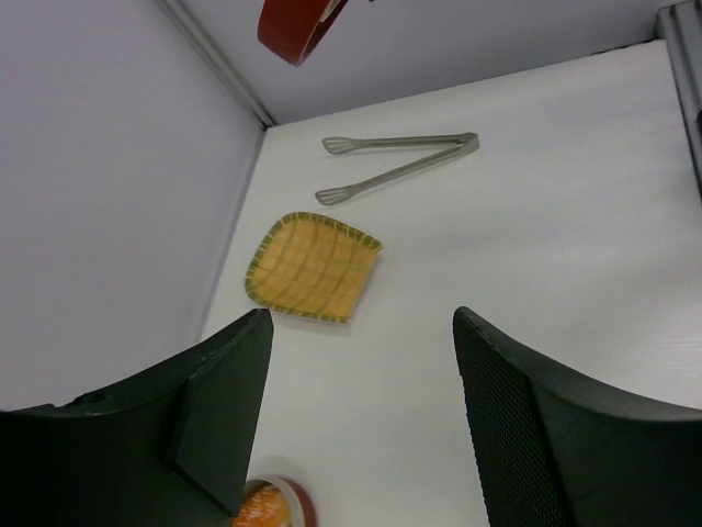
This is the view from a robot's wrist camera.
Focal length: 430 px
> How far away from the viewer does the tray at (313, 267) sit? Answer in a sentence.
It's 67.3 centimeters away.
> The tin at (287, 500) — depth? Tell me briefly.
About 47.9 centimeters from the camera.
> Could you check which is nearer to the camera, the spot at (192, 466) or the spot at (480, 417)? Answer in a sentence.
The spot at (192, 466) is closer to the camera.
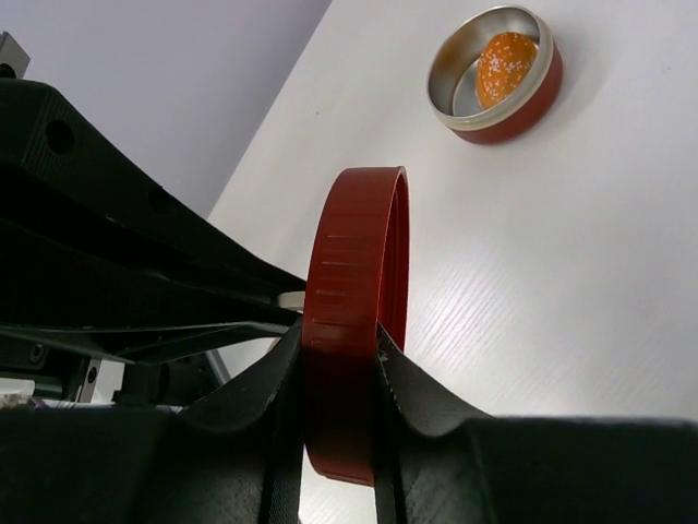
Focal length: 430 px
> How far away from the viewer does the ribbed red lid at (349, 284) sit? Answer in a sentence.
It's 11.2 centimeters away.
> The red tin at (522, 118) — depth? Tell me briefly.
About 37.1 centimeters from the camera.
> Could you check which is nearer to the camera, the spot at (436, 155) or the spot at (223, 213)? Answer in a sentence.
The spot at (436, 155) is closer to the camera.
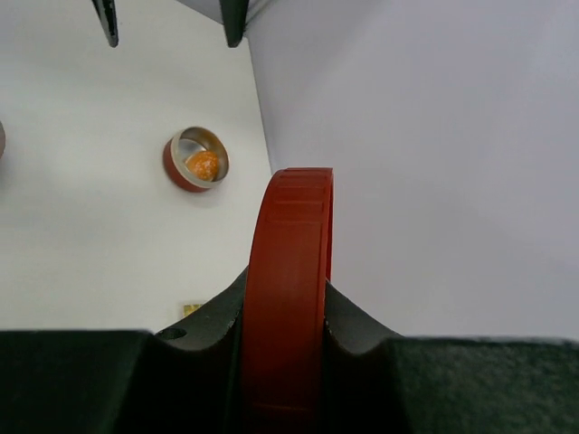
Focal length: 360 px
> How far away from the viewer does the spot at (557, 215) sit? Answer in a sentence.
It's 48.5 centimeters away.
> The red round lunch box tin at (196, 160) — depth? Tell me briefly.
About 62.6 centimeters from the camera.
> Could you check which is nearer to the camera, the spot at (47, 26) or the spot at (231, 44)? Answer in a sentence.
The spot at (231, 44) is closer to the camera.
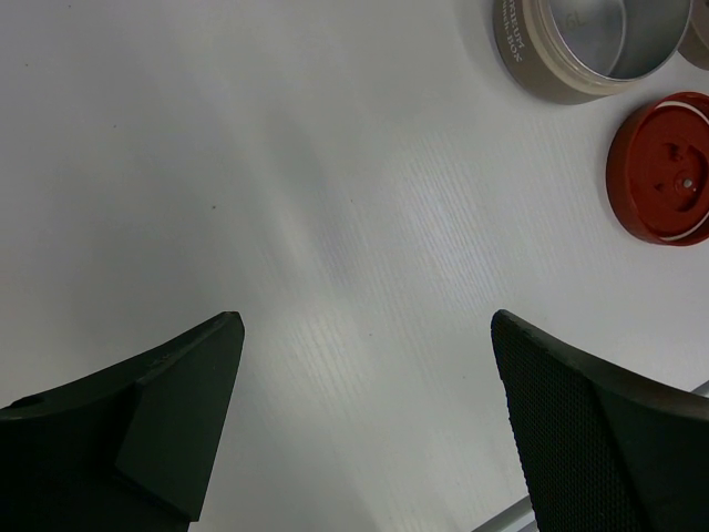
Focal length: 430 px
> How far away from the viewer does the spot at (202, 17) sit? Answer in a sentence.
It's 25.0 centimeters away.
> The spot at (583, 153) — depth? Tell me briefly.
About 32.4 centimeters from the camera.
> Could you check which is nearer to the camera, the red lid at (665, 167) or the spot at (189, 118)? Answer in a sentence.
The spot at (189, 118) is closer to the camera.
